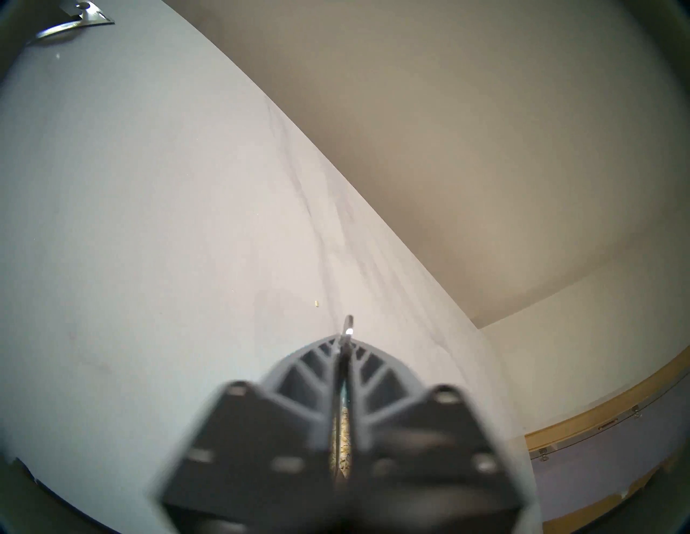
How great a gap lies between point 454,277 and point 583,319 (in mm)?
651

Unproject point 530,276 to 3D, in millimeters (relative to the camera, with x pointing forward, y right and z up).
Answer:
(1146, 873, -37)

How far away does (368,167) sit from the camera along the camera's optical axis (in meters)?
0.860

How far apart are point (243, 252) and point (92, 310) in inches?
6.22

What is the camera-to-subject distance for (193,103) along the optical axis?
356 millimetres

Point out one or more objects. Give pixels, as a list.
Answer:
- spoon (349,322)

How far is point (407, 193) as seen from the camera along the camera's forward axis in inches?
35.96

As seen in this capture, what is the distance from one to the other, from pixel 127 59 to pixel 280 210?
324mm

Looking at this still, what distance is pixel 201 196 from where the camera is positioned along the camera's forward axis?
280mm

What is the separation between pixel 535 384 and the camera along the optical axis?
1.058 m

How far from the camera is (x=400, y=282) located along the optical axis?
24.78 inches

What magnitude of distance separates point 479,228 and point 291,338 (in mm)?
956

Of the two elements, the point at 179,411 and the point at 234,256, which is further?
the point at 234,256

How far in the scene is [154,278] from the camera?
194mm

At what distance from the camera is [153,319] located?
0.177m

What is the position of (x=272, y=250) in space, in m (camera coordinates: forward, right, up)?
(0.326, -0.090, 0.022)

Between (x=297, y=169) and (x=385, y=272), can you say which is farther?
(x=385, y=272)

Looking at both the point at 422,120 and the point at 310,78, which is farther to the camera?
the point at 422,120
